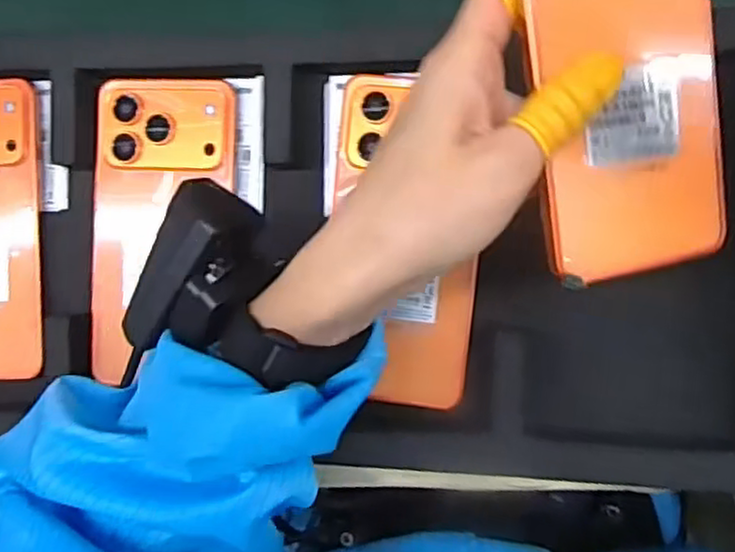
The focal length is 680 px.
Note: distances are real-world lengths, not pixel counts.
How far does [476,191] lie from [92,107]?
0.238 m

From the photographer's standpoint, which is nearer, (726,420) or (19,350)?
(726,420)

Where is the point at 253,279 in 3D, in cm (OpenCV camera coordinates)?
(-4.3, 0.1, 26.2)

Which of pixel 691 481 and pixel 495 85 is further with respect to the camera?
pixel 691 481

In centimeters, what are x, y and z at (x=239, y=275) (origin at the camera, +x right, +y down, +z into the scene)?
(-4.8, 0.0, 25.9)

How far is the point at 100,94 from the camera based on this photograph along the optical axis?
0.362m

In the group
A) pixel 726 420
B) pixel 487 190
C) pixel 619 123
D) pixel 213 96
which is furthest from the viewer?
pixel 213 96

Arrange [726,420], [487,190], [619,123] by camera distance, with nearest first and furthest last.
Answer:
1. [487,190]
2. [619,123]
3. [726,420]

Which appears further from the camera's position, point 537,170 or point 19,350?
point 19,350

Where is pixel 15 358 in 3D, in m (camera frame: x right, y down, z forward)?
(-0.191, 0.044, 0.373)

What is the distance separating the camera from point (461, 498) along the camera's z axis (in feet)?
1.274

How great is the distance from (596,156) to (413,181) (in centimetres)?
7.7

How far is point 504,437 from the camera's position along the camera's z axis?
0.325m

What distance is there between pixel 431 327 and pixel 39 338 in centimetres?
21.4

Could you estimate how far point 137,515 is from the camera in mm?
292

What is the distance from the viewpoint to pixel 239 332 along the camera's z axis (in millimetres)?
258

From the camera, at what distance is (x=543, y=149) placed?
230 millimetres

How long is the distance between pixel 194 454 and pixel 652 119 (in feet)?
0.680

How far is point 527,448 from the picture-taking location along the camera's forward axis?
1.057 feet

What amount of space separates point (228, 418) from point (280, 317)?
0.137 feet

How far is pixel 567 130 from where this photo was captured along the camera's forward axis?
9.20 inches

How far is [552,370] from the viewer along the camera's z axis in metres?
0.325

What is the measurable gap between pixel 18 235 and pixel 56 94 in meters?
0.080
